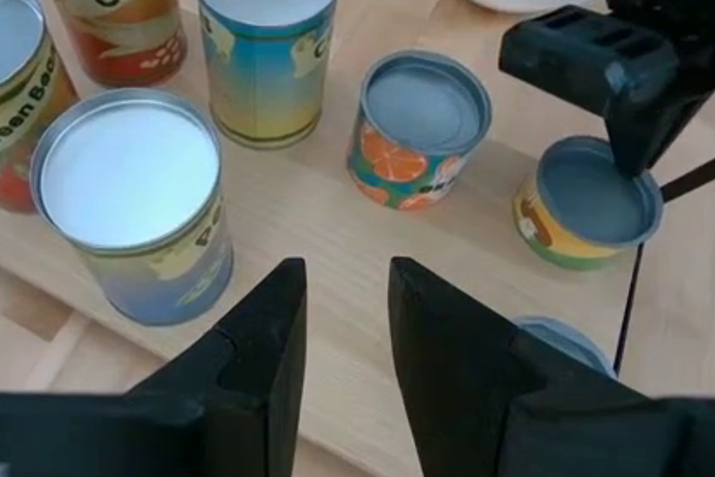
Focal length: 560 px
Prompt: Suppose the teal-labelled can at pixel 422,114 and the white-topped can at pixel 124,183 switched positions. On which side of the white-topped can at pixel 124,183 would the teal-labelled can at pixel 422,114 then be, right or left?
Response: left

Prompt: To move the white-topped can at pixel 124,183 away from the middle of the image, do I slide it left or right?
Response: left

